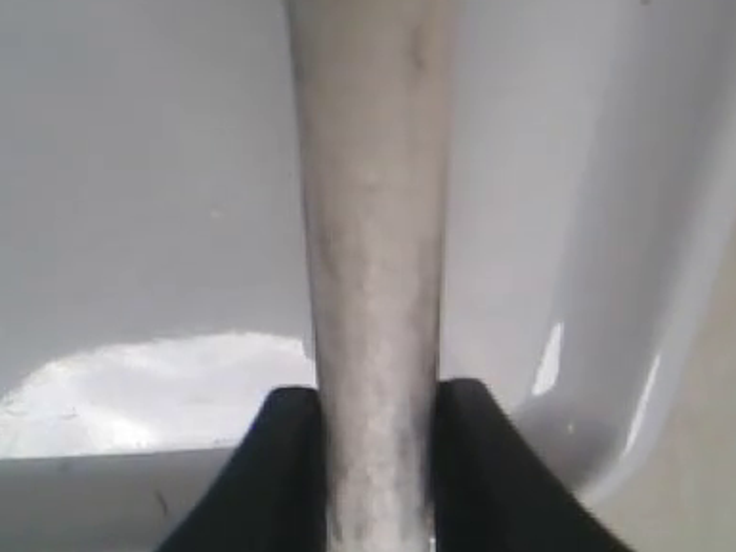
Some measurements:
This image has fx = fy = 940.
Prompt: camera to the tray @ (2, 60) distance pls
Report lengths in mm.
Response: About 119 millimetres.

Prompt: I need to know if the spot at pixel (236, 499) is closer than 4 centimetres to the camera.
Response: No.

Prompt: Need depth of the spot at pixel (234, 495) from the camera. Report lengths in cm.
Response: About 9.2 centimetres.

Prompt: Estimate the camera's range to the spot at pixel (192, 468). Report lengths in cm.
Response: About 17.1 centimetres.

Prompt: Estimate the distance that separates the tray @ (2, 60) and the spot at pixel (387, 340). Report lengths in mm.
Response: About 63 millimetres.

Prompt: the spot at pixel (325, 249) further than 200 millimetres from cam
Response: No.

